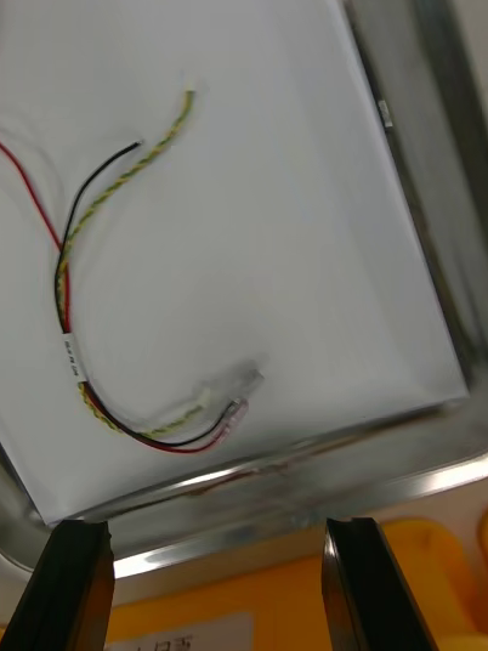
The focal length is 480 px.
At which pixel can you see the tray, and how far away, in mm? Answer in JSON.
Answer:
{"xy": [435, 157], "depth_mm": 162}

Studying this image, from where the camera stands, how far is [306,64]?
168mm

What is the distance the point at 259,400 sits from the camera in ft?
0.708

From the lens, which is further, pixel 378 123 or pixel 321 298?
pixel 321 298

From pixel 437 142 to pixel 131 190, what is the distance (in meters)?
0.112

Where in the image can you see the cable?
[68, 351]

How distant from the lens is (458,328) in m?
0.197

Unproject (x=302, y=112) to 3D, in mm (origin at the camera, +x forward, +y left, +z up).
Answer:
(174, -22, 79)

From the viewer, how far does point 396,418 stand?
0.702ft

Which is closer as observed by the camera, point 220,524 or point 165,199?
point 165,199

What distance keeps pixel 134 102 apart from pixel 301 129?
64 millimetres

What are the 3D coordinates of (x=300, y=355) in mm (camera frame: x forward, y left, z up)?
(208, -24, -12)

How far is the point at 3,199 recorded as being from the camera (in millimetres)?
190

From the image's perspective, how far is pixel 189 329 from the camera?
206 mm

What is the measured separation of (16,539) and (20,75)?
20.7cm

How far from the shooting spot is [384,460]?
0.673 ft

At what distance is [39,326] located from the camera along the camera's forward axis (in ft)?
0.686
